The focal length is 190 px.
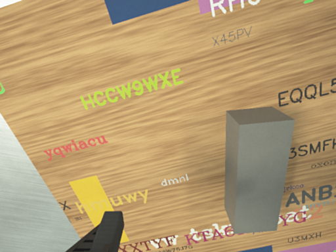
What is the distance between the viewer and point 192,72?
124mm

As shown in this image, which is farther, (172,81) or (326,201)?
(326,201)

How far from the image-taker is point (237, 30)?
11.5 centimetres

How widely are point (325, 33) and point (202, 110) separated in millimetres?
85

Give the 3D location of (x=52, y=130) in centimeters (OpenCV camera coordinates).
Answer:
(-8.3, 0.4, 13.8)

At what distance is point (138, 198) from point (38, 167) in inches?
3.18

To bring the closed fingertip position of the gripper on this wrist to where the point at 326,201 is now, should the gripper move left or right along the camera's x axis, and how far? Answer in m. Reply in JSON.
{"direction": "right", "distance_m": 0.104}

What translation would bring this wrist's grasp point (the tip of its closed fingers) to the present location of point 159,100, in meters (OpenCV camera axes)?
(-0.038, -0.062, 0.037)

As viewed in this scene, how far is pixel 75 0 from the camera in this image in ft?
0.354

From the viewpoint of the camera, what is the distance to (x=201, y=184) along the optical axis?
158 mm

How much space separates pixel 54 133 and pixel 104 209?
7.7cm

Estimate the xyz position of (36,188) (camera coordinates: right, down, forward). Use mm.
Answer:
(-107, 51, 158)

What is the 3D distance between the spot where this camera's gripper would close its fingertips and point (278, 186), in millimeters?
53

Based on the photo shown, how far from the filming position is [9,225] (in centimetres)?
17.3

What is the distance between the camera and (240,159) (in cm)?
11.8

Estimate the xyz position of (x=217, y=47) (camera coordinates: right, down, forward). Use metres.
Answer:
(0.030, -0.048, 0.118)

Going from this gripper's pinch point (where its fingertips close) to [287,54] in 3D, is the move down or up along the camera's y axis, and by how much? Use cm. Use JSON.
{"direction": "up", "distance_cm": 8.9}

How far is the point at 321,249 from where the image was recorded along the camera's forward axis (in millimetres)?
190

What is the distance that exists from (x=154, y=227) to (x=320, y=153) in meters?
0.150

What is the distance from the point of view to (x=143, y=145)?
143 millimetres

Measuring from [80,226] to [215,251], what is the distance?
0.131 metres

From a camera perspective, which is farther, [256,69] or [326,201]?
[326,201]

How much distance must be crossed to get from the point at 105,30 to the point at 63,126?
72mm

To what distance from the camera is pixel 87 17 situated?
111 mm
